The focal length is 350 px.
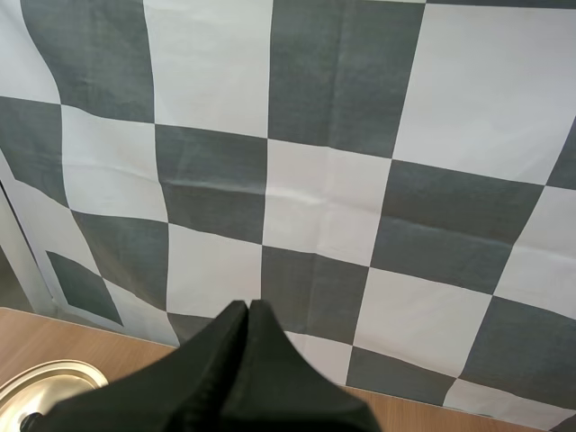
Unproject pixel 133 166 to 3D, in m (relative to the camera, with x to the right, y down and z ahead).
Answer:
(-0.226, -0.078, 0.502)

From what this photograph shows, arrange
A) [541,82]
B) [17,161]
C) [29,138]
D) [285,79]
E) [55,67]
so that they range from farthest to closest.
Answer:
[17,161] > [29,138] > [55,67] > [285,79] > [541,82]

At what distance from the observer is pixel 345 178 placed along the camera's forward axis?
17.20 inches

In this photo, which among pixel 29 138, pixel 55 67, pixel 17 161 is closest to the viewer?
pixel 55 67

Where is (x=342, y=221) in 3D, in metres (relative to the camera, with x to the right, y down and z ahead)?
(0.070, 0.003, 0.466)

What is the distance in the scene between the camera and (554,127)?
340mm

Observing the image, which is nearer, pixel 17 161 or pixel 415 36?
pixel 415 36

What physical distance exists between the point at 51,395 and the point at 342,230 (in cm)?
45.4

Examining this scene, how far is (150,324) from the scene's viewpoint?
64.8 centimetres

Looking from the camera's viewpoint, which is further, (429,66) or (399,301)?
(399,301)

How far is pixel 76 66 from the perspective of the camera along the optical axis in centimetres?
45.2

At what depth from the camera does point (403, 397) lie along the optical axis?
0.57 metres

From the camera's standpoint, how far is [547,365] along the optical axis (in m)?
0.46

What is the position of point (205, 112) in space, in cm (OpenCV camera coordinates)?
(-10.8, -13.8, 44.4)

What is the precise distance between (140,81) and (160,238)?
233 mm

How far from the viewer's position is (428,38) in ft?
1.13

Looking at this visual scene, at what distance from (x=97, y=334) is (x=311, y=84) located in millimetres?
578

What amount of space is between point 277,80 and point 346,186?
152 mm

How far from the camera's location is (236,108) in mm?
433

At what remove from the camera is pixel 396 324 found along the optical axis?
50.7 centimetres

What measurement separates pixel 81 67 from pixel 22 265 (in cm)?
47.3

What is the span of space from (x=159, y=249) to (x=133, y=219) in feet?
0.20

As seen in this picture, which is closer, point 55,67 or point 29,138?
point 55,67
